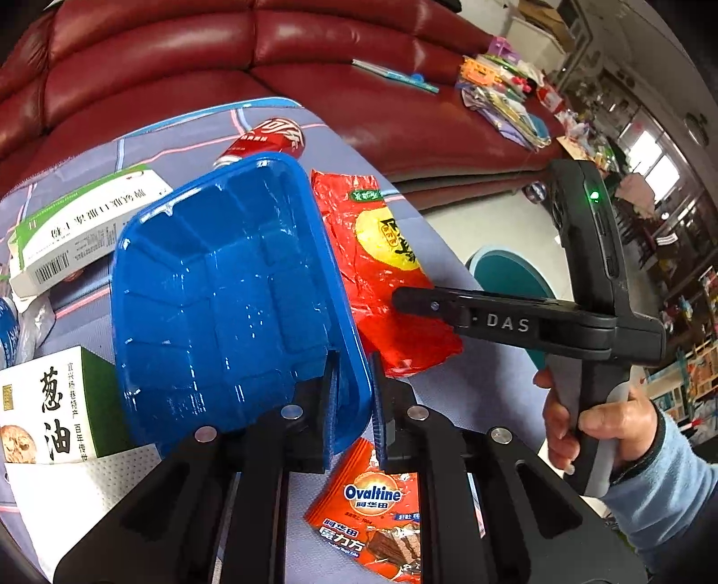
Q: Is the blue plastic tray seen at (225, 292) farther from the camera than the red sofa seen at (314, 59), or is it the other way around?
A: red sofa
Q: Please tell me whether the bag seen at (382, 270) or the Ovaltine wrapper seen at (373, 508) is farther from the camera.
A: bag
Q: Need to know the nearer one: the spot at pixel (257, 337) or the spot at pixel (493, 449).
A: spot at pixel (493, 449)
